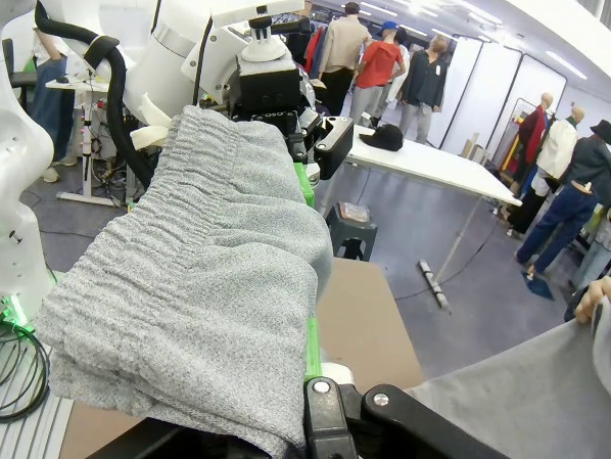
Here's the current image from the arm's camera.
* **more remote of the spot at pixel x=29, y=399 and the spot at pixel x=386, y=84:** the spot at pixel x=386, y=84
* **dist the spot at pixel x=29, y=399 to the spot at pixel x=362, y=237:** 181 cm
* **straight-line distance the spot at pixel x=26, y=151 to the spot at pixel x=609, y=245:** 375 cm
* **camera range to the spot at pixel x=448, y=203:** 388 cm
* **line length the spot at pixel x=351, y=3 to the spot at pixel x=448, y=203:** 242 cm
* **the spot at pixel x=351, y=3 distance from viewpoint:** 343 cm
* **additional distance the spot at pixel x=362, y=237 beyond the spot at pixel x=26, y=151:** 157 cm
